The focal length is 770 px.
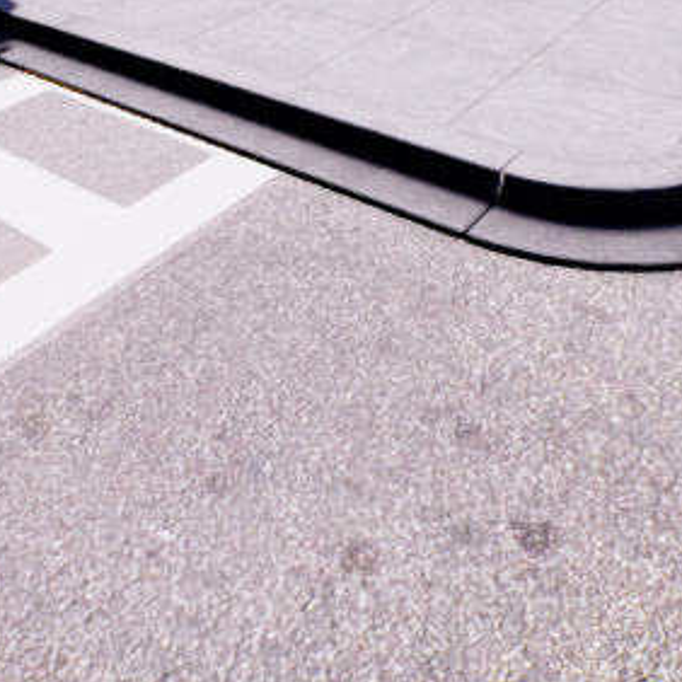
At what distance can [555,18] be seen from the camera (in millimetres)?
6462

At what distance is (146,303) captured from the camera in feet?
13.3

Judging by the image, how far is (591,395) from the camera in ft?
12.2

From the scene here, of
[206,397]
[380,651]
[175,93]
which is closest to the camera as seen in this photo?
[380,651]

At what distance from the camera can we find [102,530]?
10.1 feet

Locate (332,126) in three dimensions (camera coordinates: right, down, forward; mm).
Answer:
(-67, -1465, 5104)

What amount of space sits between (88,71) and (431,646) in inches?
203

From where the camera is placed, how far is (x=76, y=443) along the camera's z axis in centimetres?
338

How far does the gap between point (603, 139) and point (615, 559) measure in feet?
9.15

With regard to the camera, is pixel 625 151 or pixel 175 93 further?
pixel 175 93

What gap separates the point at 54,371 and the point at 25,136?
8.31ft

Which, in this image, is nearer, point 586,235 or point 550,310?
point 550,310

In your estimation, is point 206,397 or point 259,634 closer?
point 259,634

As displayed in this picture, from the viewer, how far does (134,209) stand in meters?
4.69

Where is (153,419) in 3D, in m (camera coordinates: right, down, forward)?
(-0.85, 0.33, 3.50)

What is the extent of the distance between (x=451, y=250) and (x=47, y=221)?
8.03 feet

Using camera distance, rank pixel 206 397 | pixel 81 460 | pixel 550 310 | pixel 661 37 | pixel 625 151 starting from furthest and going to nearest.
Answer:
1. pixel 661 37
2. pixel 625 151
3. pixel 550 310
4. pixel 206 397
5. pixel 81 460

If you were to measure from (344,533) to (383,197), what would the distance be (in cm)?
227

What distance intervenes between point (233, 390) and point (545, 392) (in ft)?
4.63

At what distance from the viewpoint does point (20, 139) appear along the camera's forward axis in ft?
17.5

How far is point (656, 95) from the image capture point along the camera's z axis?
5.37 m

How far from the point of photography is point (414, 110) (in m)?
5.17

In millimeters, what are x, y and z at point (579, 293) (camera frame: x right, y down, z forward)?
(1221, -281, 4223)
